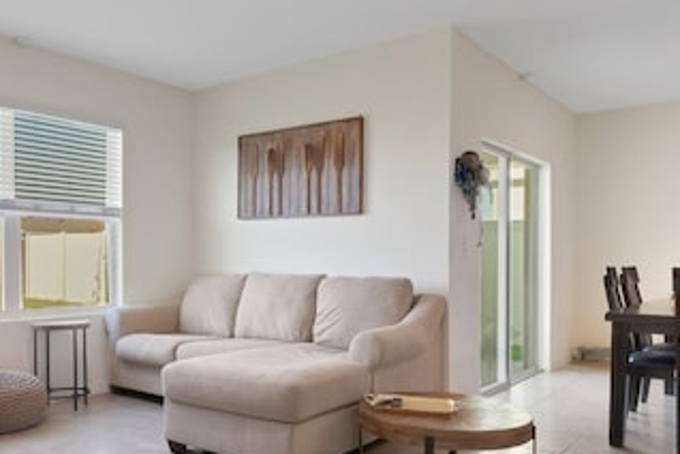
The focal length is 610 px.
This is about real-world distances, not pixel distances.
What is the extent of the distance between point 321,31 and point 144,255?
7.79 feet

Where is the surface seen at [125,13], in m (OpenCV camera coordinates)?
(-1.39, -1.36, 3.84)

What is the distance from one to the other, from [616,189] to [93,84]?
209 inches

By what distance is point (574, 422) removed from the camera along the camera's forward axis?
4.23 meters

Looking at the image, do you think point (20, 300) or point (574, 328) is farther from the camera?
point (574, 328)

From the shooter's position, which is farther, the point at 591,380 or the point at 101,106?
the point at 591,380

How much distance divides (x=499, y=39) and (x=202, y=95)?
2.66 metres

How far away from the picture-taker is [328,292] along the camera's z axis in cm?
436

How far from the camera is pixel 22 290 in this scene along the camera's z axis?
4250 mm

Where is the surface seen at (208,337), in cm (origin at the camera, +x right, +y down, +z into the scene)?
(-105, 87, 470)

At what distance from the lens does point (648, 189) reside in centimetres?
671

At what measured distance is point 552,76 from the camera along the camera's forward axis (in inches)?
220

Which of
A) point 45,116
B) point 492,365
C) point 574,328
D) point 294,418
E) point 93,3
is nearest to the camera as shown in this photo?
point 294,418

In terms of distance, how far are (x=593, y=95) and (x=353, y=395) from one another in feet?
14.3

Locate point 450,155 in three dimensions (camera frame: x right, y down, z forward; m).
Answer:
(0.70, -0.47, 4.28)

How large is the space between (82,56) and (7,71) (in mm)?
636

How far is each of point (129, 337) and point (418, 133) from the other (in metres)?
2.63

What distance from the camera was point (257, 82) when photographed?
528 centimetres

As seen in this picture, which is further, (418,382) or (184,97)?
(184,97)

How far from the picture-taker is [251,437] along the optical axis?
2969 mm

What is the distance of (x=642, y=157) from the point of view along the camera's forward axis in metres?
6.77

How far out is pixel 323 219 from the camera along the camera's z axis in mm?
4829

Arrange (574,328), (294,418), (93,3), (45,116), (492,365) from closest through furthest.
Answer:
1. (294,418)
2. (93,3)
3. (45,116)
4. (492,365)
5. (574,328)
